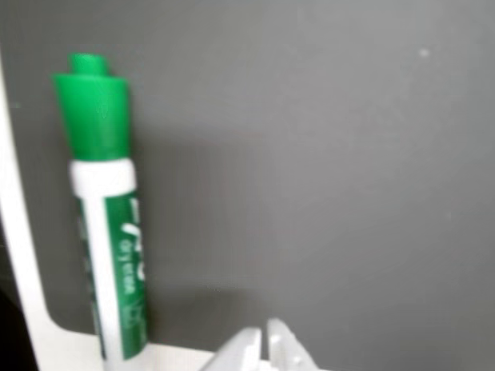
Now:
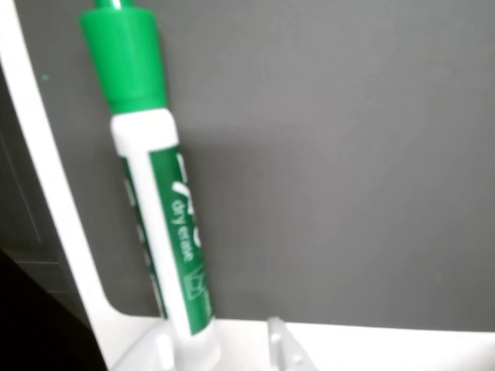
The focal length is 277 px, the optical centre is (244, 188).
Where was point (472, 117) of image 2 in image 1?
[382, 204]
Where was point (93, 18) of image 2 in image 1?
[67, 81]
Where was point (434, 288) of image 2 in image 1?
[343, 336]
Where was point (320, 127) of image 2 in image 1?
[262, 192]
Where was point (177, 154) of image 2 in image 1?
[132, 199]
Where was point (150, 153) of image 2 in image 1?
[105, 198]
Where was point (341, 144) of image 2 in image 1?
[278, 208]
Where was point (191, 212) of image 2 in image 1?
[138, 249]
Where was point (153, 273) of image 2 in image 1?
[93, 302]
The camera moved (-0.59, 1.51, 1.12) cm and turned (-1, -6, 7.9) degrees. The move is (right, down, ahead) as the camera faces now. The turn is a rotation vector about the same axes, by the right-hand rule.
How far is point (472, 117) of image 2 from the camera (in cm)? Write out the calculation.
Match in image 1: (382, 204)
Lens distortion: small
Without the rotation = (382, 204) rotated by (1, 6, -7.9) degrees = (421, 178)
Parallax in y = 178 − 117 = 61 px
Pixels from centre = 178 − 188 = -10 px
Depth = (focal length × move down − pixels from centre × move ahead) / parallax = (277 × 1.51 − (-10) × 1.12) / 61 = (418.27 − (-11.2)) / 61 = 429.47 / 61 = 7.0 cm
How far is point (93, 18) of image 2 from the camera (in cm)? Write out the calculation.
Match in image 1: (67, 81)
Lens distortion: small
Without the rotation = (67, 81) rotated by (1, 6, -7.9) degrees = (92, 104)
Parallax in y = 104 − 18 = 86 px
Pixels from centre = 104 − 188 = -84 px
Depth = (focal length × move down − pixels from centre × move ahead) / parallax = (277 × 1.51 − (-84) × 1.12) / 86 = (418.27 − (-94.08)) / 86 = 512.35 / 86 = 6.0 cm
